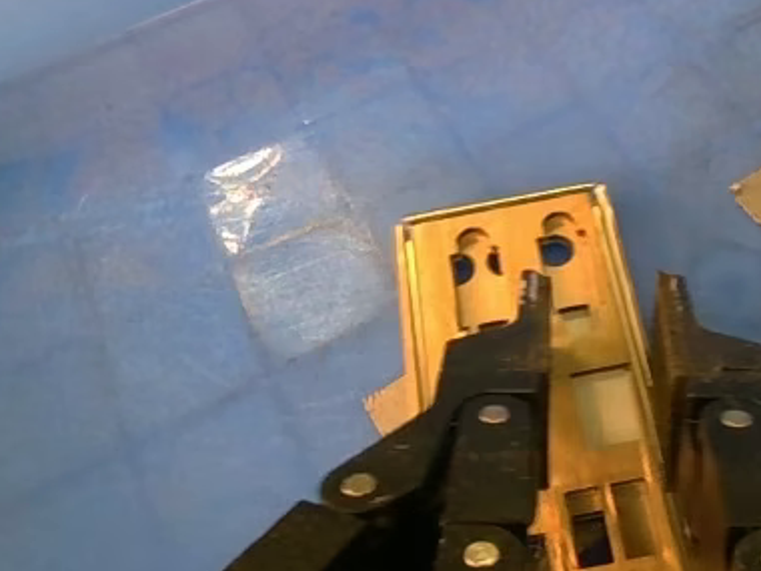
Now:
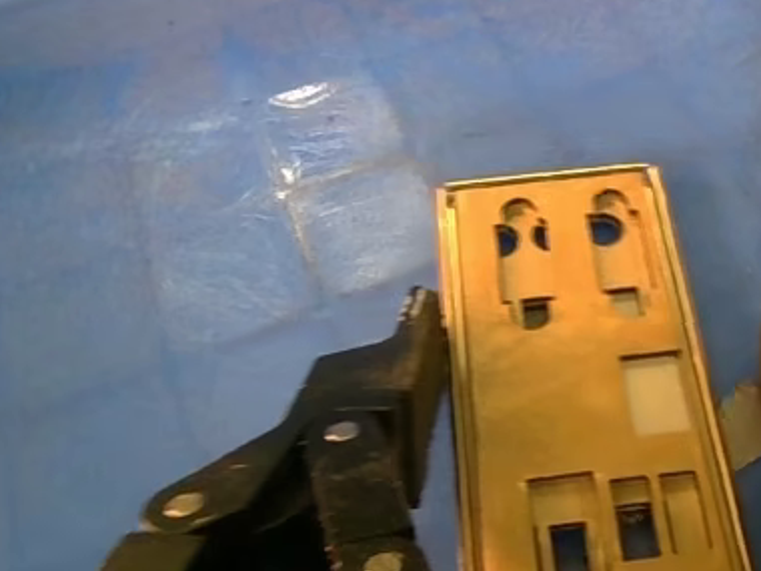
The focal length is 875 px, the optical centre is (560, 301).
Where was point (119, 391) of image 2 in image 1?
[83, 477]
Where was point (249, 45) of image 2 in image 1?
[186, 121]
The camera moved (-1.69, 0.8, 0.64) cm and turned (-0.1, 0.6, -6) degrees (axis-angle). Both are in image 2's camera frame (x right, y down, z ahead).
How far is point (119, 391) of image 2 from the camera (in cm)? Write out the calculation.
Match in image 1: (83, 477)
Lens distortion: small
Corrected for the turn = (83, 477) rotated by (0.1, -0.6, 6) degrees = (55, 425)
Disparity in x = 55 - 119 = -64 px
Pixels from centre = 55 - 560 = -505 px
Depth = (focal length * move right - pixels from centre * move ahead) / disparity = (875 * (-1.69) - (-505) * 0.64) / (-64) = (-1478.75 - (-323.2)) / (-64) = -1155.55 / (-64) = 18.1 cm
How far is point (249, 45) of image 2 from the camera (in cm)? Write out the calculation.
Match in image 1: (186, 121)
Lens distortion: small
Corrected for the turn = (186, 121) rotated by (0.1, -0.6, 6) degrees = (196, 80)
Disparity in x = 196 - 249 = -53 px
Pixels from centre = 196 - 560 = -364 px
Depth = (focal length * move right - pixels from centre * move ahead) / disparity = (875 * (-1.69) - (-364) * 0.64) / (-53) = (-1478.75 - (-232.96)) / (-53) = -1245.79 / (-53) = 23.5 cm
